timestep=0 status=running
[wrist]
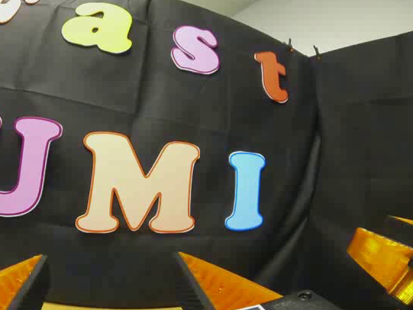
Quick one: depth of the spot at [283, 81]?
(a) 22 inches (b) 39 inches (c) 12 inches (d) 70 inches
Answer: (b)
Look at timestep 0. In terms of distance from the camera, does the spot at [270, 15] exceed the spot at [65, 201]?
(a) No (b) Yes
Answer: (b)
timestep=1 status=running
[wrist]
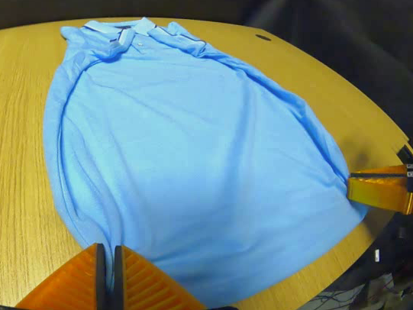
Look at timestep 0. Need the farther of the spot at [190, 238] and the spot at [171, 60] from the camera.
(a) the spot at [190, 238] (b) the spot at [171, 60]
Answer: (b)
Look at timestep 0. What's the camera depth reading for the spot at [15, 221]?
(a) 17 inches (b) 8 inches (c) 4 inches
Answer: (a)
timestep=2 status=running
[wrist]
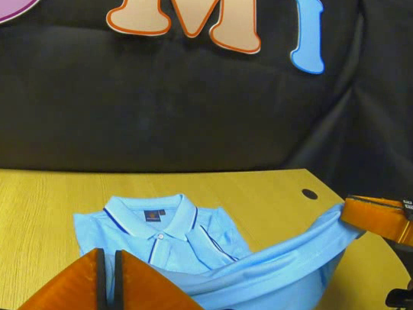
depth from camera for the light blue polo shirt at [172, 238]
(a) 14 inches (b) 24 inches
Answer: (a)
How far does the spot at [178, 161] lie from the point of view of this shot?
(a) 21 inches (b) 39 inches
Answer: (a)
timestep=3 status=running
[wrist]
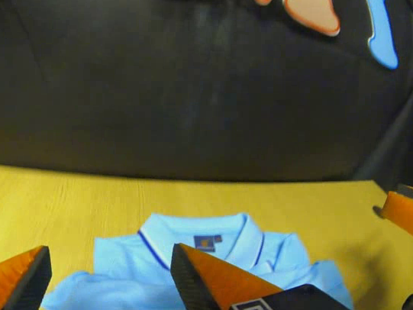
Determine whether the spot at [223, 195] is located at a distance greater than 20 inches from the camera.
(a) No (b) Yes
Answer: (a)
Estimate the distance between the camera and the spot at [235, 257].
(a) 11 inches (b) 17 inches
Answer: (a)
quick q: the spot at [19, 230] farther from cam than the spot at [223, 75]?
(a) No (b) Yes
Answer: (a)
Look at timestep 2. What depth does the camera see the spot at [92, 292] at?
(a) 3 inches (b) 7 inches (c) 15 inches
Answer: (a)
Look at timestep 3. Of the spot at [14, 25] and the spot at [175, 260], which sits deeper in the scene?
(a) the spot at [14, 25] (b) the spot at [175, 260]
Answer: (a)
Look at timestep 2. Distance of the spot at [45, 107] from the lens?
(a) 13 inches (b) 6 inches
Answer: (a)
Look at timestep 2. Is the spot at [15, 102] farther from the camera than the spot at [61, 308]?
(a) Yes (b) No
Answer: (a)
